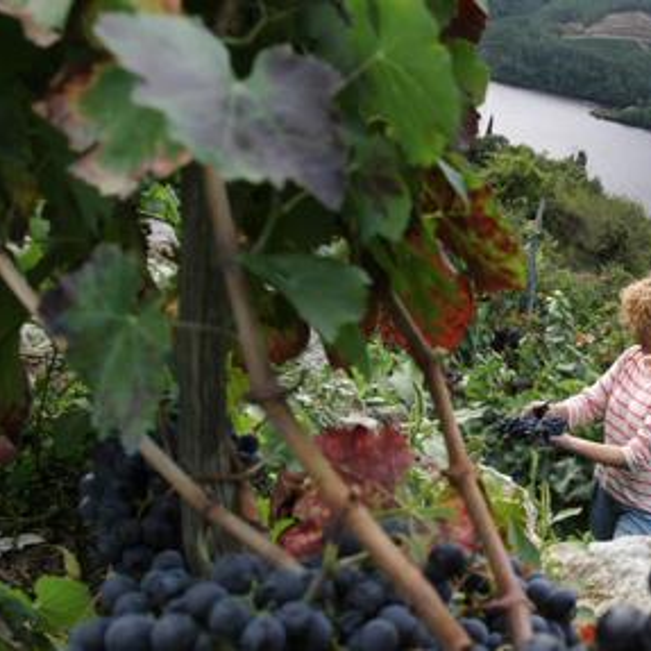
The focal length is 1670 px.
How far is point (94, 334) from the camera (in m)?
1.65
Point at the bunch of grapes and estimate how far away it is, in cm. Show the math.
Position in the image: (128, 509)
Edge pixels: (103, 443), (148, 565)
Apparent span = √((148 − 103)² + (565 − 443)²) = 130 px
Actual span ≈ 14.4 cm
Distance = focal length × actual span ÷ apparent span = 1670 × 14.4 ÷ 130 = 185.0 cm
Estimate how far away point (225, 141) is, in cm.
157.0
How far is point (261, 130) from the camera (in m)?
1.58
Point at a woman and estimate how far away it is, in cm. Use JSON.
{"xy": [645, 411], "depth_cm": 478.2}
